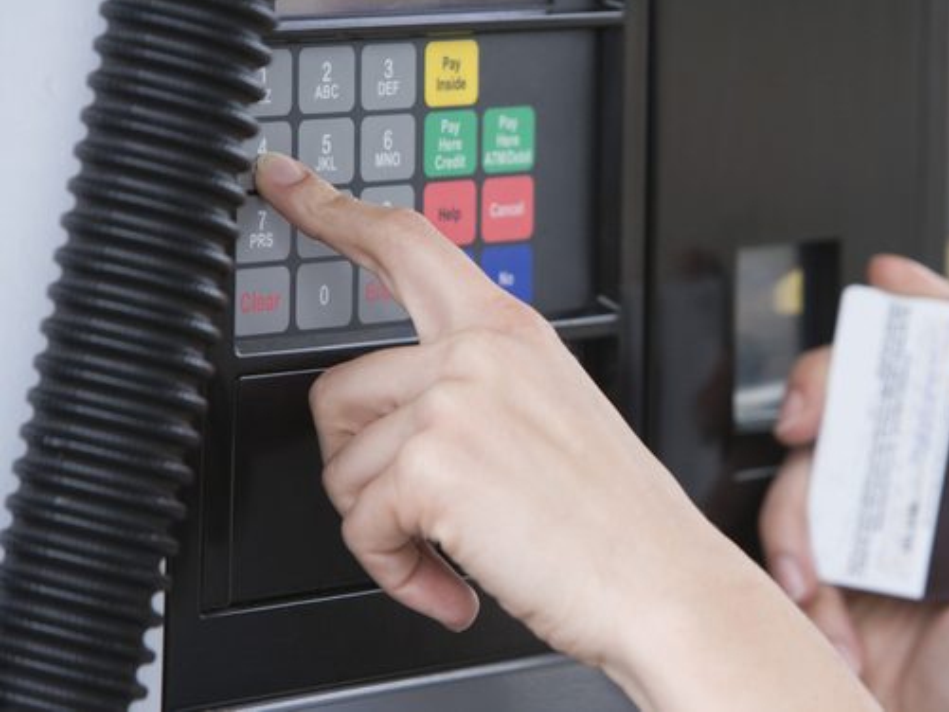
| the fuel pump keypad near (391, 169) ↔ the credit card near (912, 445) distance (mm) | 189 |
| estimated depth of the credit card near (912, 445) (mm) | 1059 |
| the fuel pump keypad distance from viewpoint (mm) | 973 |
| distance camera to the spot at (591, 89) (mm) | 1016 |
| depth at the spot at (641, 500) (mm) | 927 |
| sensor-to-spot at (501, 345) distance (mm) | 916 |
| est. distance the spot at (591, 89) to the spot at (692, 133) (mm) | 33 |
